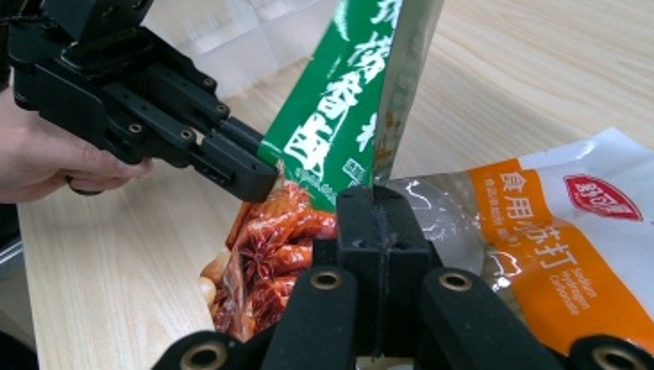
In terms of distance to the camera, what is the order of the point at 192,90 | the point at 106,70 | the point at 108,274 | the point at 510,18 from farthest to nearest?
the point at 510,18 → the point at 108,274 → the point at 192,90 → the point at 106,70

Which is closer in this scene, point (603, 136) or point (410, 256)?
point (410, 256)

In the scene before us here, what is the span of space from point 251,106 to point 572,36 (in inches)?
10.05

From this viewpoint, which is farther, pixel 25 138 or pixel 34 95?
pixel 25 138

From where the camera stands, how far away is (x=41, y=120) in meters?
0.202

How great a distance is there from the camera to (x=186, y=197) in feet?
0.942

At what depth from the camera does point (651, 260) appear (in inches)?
5.76

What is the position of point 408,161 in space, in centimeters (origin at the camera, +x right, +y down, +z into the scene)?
(5.4, -1.5, 25.9)

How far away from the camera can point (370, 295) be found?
7.7cm

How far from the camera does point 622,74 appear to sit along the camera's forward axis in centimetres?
25.8

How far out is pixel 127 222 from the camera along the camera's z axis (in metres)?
0.287

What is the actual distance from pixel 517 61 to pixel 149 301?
0.306m

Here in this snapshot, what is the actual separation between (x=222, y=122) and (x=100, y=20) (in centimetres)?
7.2

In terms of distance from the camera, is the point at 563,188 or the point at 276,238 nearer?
the point at 276,238

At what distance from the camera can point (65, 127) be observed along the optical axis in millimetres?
184

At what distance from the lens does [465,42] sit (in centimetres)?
31.4

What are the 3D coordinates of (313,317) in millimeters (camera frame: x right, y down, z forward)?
(-2, 21, 61)

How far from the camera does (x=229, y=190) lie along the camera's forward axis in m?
0.197

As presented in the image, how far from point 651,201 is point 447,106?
135 millimetres

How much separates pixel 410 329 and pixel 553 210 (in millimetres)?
155

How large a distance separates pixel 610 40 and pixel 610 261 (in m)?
0.207

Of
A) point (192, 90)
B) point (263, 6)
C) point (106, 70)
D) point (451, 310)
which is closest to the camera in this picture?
point (451, 310)

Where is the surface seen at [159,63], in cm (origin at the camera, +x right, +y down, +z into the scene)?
(-9.5, -6.9, 22.0)
